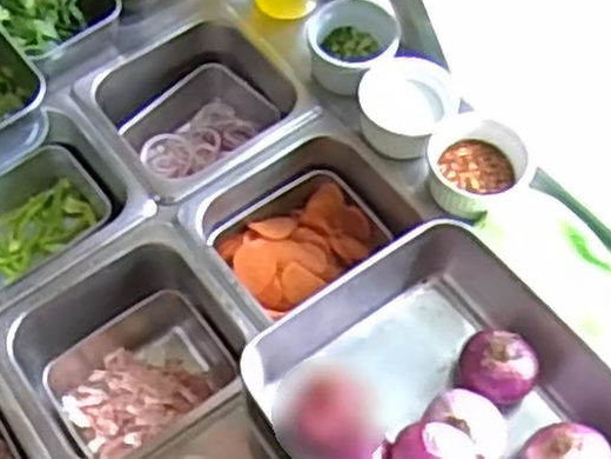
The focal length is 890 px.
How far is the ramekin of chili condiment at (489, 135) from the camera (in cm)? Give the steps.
Edges: (428, 166), (536, 166)
Real span ≈ 8.7 cm
Apparent span = 536 - 428 = 108 px
Distance from the camera = focal length * real span / apparent span = 890 * 8.7 / 108 = 71.7 cm
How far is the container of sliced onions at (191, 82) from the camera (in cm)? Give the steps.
Edges: (112, 149), (275, 52)
Real span ≈ 17.7 cm
Apparent span = sqrt((275 - 112)^2 + (149 - 52)^2) = 190 px
Distance from the camera = focal length * real span / apparent span = 890 * 17.7 / 190 = 82.9 cm
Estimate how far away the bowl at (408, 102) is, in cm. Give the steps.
Edges: (358, 102), (460, 102)
Real span ≈ 8.6 cm
Apparent span = 460 - 358 = 102 px
Distance from the camera = focal length * real span / apparent span = 890 * 8.6 / 102 = 75.0 cm
